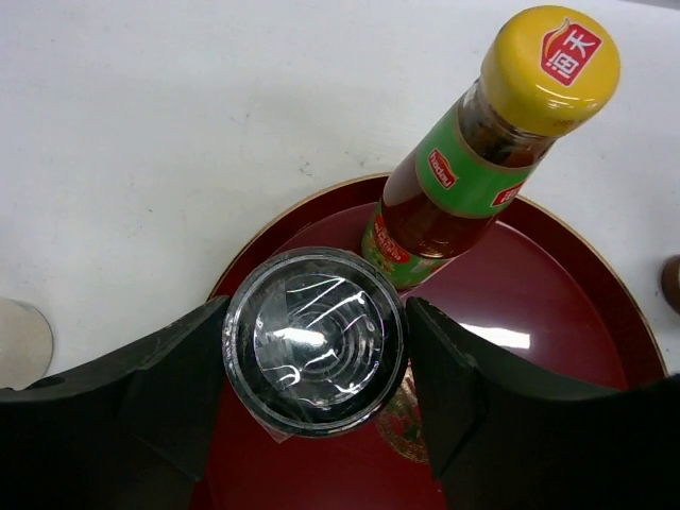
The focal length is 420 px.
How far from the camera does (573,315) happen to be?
0.287m

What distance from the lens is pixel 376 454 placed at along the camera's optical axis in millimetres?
254

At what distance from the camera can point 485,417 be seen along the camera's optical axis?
2.88 inches

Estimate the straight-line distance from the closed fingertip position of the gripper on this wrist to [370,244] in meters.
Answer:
0.100

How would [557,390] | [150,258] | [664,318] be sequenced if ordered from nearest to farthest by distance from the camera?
[557,390]
[150,258]
[664,318]

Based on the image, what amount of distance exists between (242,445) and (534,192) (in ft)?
0.892

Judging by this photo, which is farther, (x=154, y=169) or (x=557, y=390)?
(x=154, y=169)

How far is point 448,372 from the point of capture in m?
0.095

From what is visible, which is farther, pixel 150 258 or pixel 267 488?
pixel 150 258

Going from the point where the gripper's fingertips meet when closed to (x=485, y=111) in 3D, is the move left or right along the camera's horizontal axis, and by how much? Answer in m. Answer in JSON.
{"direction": "right", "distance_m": 0.049}

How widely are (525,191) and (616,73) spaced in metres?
0.220

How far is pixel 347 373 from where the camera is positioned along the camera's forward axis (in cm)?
13.7

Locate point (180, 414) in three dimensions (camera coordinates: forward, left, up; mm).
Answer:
(100, 37, -37)

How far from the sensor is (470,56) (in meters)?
0.338

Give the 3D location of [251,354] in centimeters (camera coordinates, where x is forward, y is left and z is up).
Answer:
(13.5, 2.6, -3.0)

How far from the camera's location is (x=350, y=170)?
30.4 centimetres

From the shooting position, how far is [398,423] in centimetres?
25.8

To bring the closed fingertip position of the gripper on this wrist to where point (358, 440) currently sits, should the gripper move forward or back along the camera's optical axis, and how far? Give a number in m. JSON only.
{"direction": "forward", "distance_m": 0.106}

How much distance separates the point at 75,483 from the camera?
64 millimetres

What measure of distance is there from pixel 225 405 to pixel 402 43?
305 millimetres

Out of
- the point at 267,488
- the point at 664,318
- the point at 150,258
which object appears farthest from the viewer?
the point at 664,318

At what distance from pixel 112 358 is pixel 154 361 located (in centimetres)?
1.1

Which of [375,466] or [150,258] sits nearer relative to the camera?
[375,466]

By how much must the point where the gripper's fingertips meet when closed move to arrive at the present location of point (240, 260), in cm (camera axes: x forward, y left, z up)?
(10.6, 5.1, 1.7)

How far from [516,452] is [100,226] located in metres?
0.289

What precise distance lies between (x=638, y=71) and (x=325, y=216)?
30.2cm

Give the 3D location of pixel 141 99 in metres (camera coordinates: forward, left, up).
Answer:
(0.303, 0.140, 0.119)
